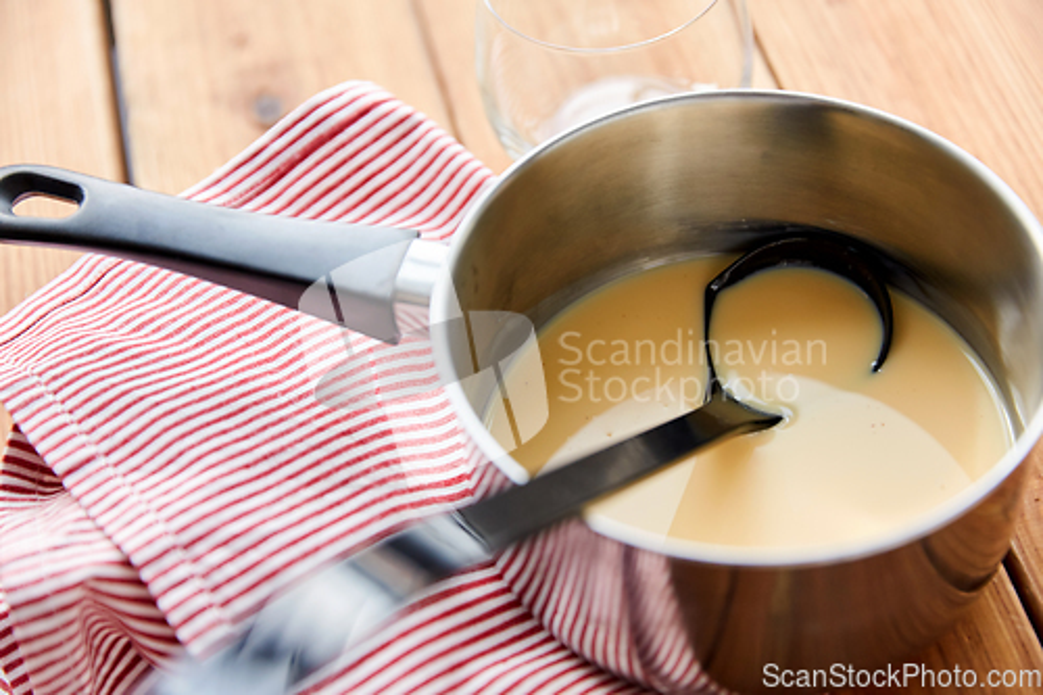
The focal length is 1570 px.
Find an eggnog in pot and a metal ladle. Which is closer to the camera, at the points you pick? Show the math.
Eggnog in pot: at (777, 368), depth ≈ 51.1 cm
Metal ladle: at (507, 514), depth ≈ 40.7 cm
Compare the depths: 40.7 < 51.1
Closer to the camera: metal ladle
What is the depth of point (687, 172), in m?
0.517
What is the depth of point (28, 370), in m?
0.507
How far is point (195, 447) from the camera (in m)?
0.494
